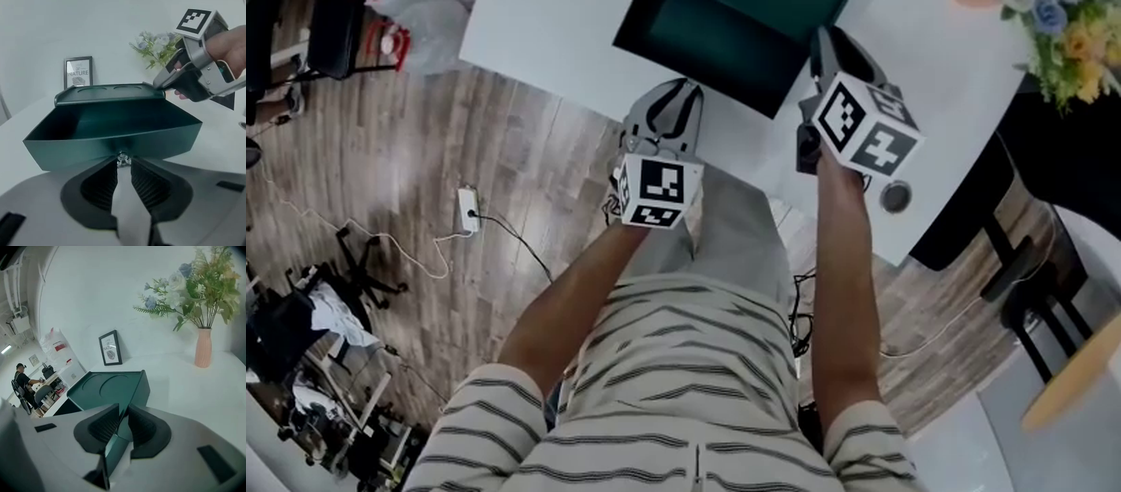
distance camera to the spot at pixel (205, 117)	29.5cm
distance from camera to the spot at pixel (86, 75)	43.9cm
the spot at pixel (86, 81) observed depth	44.5cm
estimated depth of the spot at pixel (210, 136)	21.0cm
